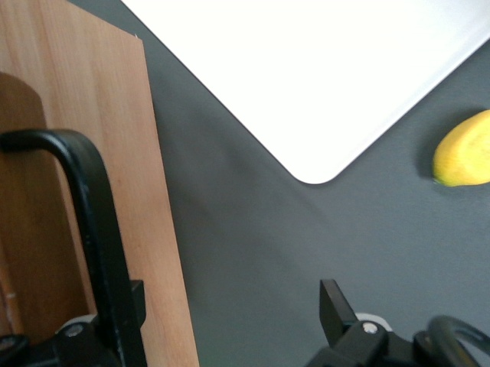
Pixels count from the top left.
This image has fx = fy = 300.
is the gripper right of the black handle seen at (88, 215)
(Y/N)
Y

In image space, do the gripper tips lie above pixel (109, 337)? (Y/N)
Y

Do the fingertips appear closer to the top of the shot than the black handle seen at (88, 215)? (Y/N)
N

